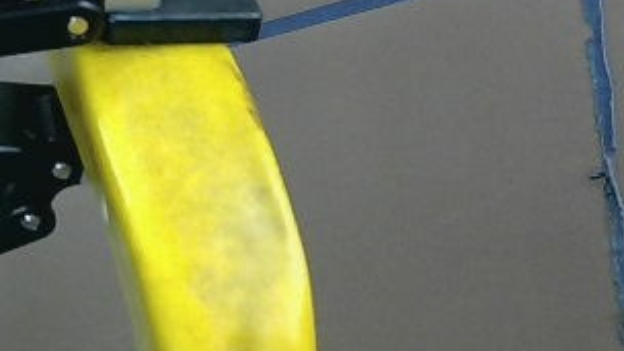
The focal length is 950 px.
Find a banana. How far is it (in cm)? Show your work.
Pixel: (171, 140)
Edges: (133, 327), (311, 294)
Size in pixels = √((311 - 133)² + (327 - 294)²) = 181 px
True size ≈ 3.8 cm
Depth = focal length · true size / size in pixels = 950 · 3.8 / 181 = 19.9 cm
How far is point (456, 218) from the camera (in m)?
0.44
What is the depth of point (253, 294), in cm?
19.5
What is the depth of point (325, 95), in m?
0.50
